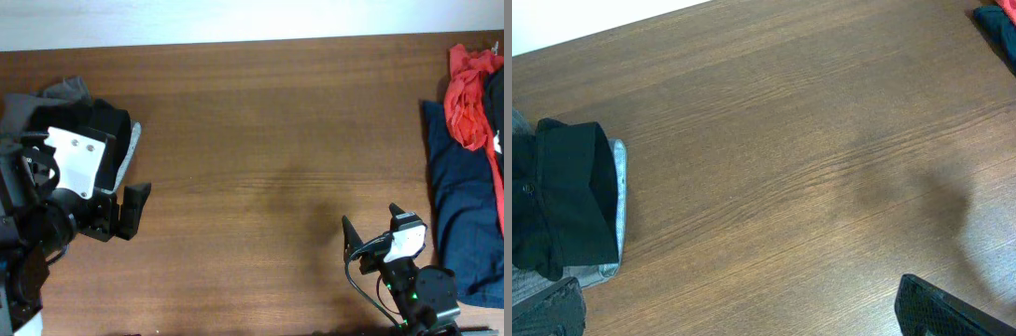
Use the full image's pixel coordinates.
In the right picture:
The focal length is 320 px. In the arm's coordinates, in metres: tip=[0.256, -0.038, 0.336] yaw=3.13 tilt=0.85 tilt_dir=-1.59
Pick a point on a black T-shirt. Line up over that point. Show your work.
Black T-shirt: pixel (524, 210)
Going straight down, the gripper lands at: (737, 308)
Error right in the image ≈ -0.243 m
Error up in the image ≈ 0.099 m
Image right, in the arm's axes = (cos(yaw), sin(yaw)) = (cos(3.13), sin(3.13)) = (-1.000, 0.012)
Image up, in the arm's axes = (-sin(yaw), cos(yaw)) = (-0.012, -1.000)
Move = error right * image right + error up * image up = -0.243 * (-1.000, 0.012) + 0.099 * (-0.012, -1.000) = (0.242, -0.102) m
New position = tip + move = (0.256, -0.038) + (0.242, -0.102) = (0.498, -0.140) m
Length of the move = sqrt(0.242^2 + (-0.102)^2) = 0.263 m
Lined up already (within 0.02 m)? 0.263 >= 0.02, so no
